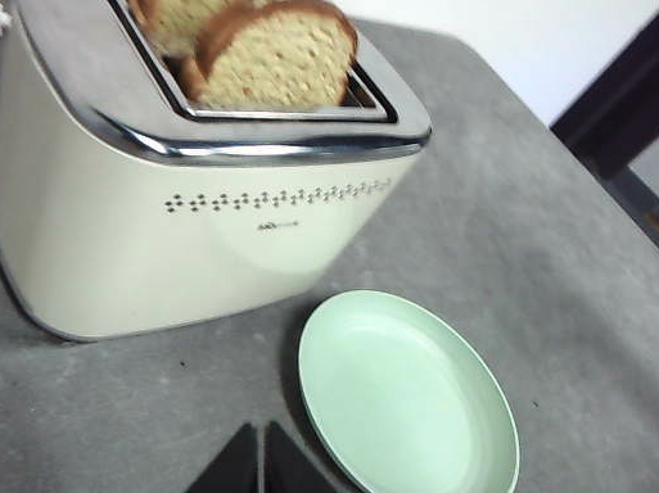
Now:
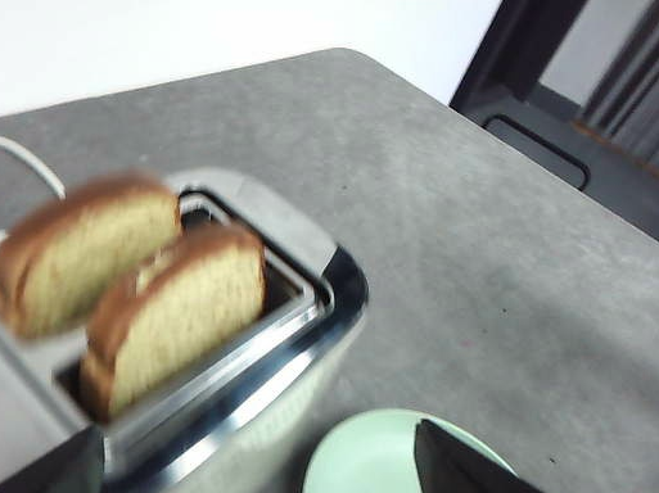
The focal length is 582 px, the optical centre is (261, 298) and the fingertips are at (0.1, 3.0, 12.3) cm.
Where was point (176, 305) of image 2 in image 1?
[275, 43]
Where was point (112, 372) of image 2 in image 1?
[207, 76]
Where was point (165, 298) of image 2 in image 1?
[269, 31]
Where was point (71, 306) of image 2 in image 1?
[185, 34]
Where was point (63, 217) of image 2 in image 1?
out of view
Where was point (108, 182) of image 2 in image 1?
out of view
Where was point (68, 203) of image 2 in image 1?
out of view
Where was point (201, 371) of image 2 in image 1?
[276, 112]
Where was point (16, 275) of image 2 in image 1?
out of view
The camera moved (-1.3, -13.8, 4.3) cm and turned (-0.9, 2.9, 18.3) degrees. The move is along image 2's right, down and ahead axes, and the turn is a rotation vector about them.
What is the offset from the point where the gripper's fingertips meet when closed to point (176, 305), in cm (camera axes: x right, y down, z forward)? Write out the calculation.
Same point in image 1: (275, 43)
Lens distortion: small
With the camera's turn undone = (275, 43) rotated by (0.9, -2.9, -18.3) degrees = (163, 45)
Parallax in y = 45 - 305 = -260 px
Pixels from centre = 45 - 298 = -253 px
Depth = (focal length * move down - pixels from centre * move ahead) / parallax = (582 * (-13.8) - (-253) * 4.3) / (-260) = (-8031.6 - (-1087.9)) / (-260) = -6943.7 / (-260) = 26.7 cm
Right of the camera = (x - centre x) * depth / focal length = (176 - 261) * 26.7 / 582 = -3.9 cm
Down from the camera = (y - centre y) * depth / focal length = (305 - 298) * 26.7 / 582 = 0.3 cm
Offset = (right, down, depth) - fingertips = (-3.9, 0.3, 26.7) - (0.1, 3.0, 12.3) = (-4.0, -2.7, 14.4) cm
Between the fingers? no
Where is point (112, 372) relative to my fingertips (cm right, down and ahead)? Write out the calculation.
Same point in image 1: (207, 76)
Lens distortion: small
With the camera's turn undone = (207, 76) rotated by (0.9, -2.9, -18.3) degrees = (108, 97)
Parallax in y = 97 - 372 = -275 px
Pixels from centre = 97 - 298 = -201 px
Depth = (focal length * move down - pixels from centre * move ahead) / parallax = (582 * (-13.8) - (-201) * 4.3) / (-275) = (-8031.6 - (-864.3)) / (-275) = -7167.3 / (-275) = 26.1 cm
Right of the camera = (x - centre x) * depth / focal length = (112 - 261) * 26.1 / 582 = -6.7 cm
Down from the camera = (y - centre y) * depth / focal length = (372 - 298) * 26.1 / 582 = 3.3 cm
Offset = (right, down, depth) - fingertips = (-6.7, 3.3, 26.1) - (0.1, 3.0, 12.3) = (-6.8, 0.3, 13.8) cm
Between the fingers? no
